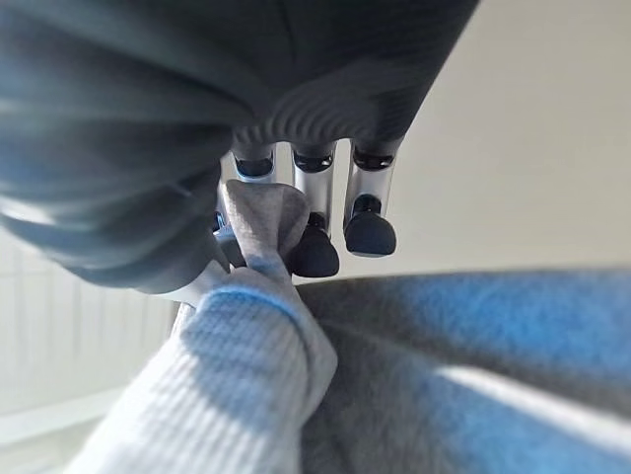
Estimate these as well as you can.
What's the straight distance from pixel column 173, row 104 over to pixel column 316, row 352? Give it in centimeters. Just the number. 6.7
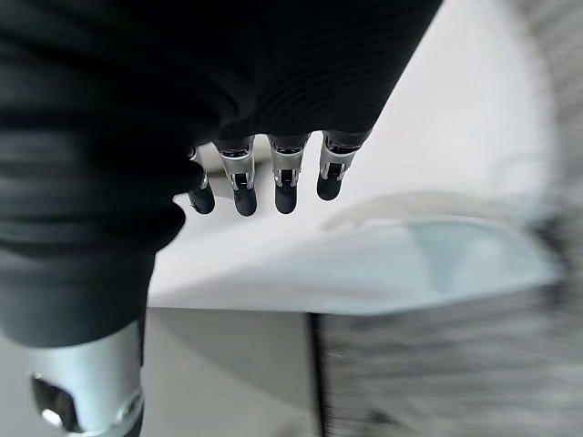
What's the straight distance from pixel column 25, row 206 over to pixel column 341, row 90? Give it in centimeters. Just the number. 7.4
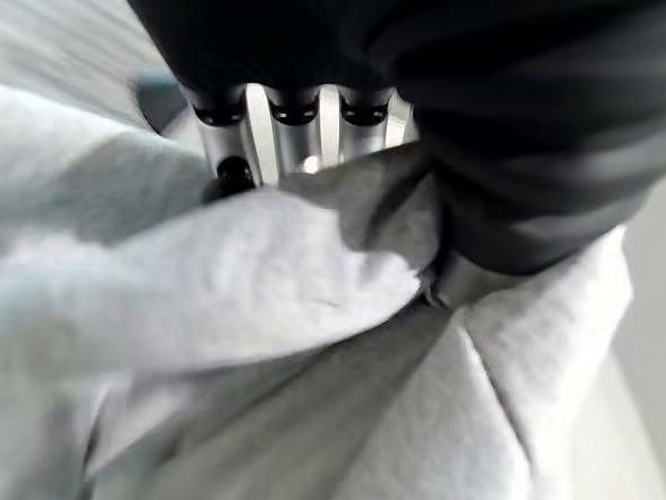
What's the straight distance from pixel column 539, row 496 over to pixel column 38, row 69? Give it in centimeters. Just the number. 95.7
